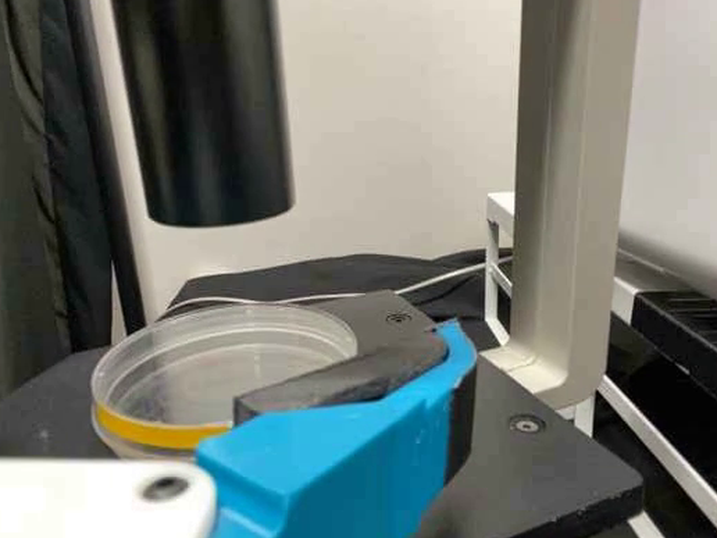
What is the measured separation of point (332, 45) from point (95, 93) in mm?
328

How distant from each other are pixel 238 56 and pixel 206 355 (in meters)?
0.101

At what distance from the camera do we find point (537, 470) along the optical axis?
0.190m

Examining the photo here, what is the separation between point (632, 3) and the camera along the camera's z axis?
0.215 metres

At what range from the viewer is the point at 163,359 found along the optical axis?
8.31 inches

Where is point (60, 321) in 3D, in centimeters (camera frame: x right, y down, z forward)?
(-41.6, 7.3, 88.8)

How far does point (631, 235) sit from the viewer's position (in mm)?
392

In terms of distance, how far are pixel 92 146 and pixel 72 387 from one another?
0.669 m

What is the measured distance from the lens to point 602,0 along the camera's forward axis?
213mm

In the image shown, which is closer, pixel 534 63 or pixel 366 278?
pixel 534 63

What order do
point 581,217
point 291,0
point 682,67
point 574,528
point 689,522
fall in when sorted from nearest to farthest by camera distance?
point 574,528, point 581,217, point 682,67, point 689,522, point 291,0

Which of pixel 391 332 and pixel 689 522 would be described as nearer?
pixel 391 332

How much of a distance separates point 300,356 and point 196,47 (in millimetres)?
107

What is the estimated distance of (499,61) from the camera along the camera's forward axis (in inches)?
36.97

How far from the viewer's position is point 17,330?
30.28 inches

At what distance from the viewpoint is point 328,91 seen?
92.0 cm

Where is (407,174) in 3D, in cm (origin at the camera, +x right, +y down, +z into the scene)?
(7.8, -14.9, 97.9)

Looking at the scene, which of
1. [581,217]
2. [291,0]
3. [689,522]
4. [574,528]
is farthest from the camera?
[291,0]

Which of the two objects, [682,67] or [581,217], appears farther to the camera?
[682,67]

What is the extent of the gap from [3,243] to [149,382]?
651 mm

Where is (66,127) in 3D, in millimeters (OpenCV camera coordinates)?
(-378, -183, 819)

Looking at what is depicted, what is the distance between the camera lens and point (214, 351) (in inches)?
8.51

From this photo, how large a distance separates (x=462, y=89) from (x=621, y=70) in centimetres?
75.3
